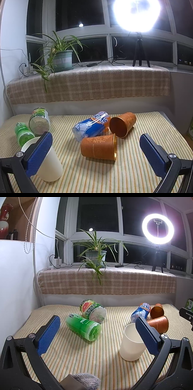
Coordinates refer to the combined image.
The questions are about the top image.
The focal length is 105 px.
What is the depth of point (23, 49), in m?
0.617
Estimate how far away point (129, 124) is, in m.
0.306
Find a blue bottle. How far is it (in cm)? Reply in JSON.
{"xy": [91, 128], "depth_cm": 29.9}
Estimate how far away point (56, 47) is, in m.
0.517
